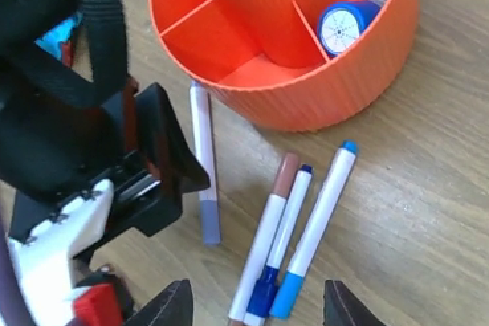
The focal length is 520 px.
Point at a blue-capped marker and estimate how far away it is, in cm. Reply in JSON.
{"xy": [346, 155], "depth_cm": 33.4}
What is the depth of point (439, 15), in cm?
34.0
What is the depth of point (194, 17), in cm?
29.2
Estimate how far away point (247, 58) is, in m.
0.347
